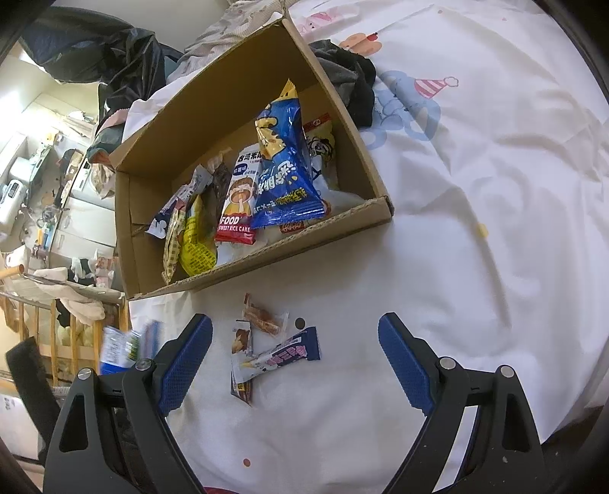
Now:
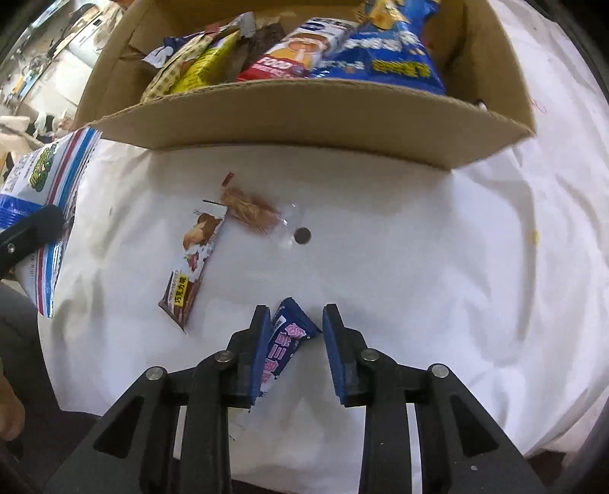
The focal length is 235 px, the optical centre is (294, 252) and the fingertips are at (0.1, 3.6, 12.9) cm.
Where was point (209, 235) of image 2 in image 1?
[246, 342]
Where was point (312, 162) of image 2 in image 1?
[290, 269]
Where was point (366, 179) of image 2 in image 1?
[327, 264]
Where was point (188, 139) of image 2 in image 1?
[210, 280]
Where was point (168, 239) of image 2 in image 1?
[224, 350]
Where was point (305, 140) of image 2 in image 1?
[281, 255]
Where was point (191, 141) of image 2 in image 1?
[212, 279]
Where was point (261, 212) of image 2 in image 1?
[266, 324]
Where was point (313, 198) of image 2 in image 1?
[299, 295]
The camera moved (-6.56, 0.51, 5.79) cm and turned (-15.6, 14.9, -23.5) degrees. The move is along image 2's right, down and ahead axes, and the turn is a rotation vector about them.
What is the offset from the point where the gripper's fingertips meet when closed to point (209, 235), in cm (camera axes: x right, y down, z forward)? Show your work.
Match in image 1: (246, 342)
Lens distortion: too large to triangulate
Estimated depth ≈ 14.9 cm
Right of the camera ≈ -5.7 cm
Down from the camera ≈ -1.2 cm
From the fingertips = (right, down, depth) − fingertips = (-5.7, -1.2, 14.9) − (0.1, 3.6, 12.9) = (-5.8, -4.8, 2.0) cm
Between the fingers? no
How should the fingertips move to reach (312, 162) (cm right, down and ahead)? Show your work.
Match in image 1: (290, 269)
Lens distortion: small
Corrected for the turn = (290, 269) rotated by (15.6, -14.9, 23.5) degrees = (235, 189)
Parallax in x = 235 − 312 = -77 px
Pixels from centre = 235 − 294 = -59 px
Depth = (focal length × move right − pixels from centre × move ahead) / parallax = (235 × (-6.56) − (-59) × 5.79) / (-77) = (-1541.6 − (-341.61)) / (-77) = -1199.99 / (-77) = 15.6 cm
Right of the camera ≈ 1.2 cm
Down from the camera ≈ -6.3 cm
From the fingertips = (right, down, depth) − fingertips = (1.2, -6.3, 15.6) − (0.1, 3.6, 12.9) = (1.1, -9.9, 2.7) cm
Between the fingers? no
